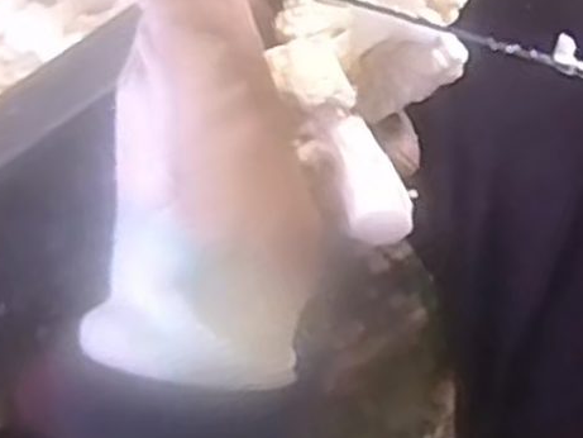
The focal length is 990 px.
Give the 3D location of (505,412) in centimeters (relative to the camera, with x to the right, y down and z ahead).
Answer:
(9.5, 8.5, 43.9)

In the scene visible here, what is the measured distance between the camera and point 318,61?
0.248 m

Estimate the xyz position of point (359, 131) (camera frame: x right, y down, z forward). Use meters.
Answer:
(0.018, -0.023, 0.257)

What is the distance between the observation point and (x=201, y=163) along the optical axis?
0.238 meters

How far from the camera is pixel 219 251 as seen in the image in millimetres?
242

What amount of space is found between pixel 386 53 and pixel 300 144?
35 mm

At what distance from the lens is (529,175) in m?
0.396

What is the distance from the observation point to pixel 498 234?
0.412 meters

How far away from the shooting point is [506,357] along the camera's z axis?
16.93 inches

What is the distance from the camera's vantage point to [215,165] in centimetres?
23.9

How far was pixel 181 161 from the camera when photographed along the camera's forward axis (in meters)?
0.239

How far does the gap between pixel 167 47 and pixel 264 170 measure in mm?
38

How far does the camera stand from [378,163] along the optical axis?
10.05 inches

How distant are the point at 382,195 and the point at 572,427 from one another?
23.1 cm

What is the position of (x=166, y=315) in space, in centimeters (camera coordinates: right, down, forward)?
(-3.0, 2.3, 24.4)

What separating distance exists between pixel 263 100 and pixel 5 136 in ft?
0.620

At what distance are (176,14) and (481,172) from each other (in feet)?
0.658
